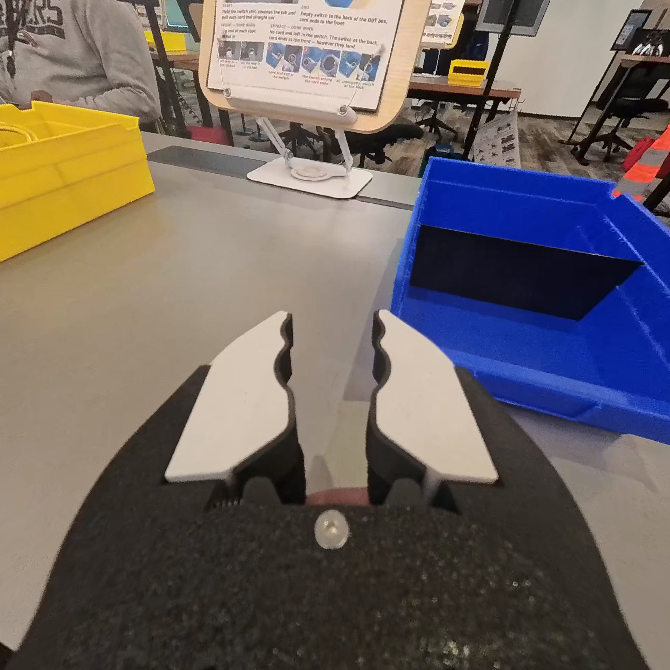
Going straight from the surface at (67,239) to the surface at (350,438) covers 44.6 cm.
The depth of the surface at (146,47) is 99.8 cm.
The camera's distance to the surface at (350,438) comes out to 20.7 cm.
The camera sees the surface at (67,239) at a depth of 37.0 cm.
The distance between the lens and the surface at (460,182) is 36.7 cm.
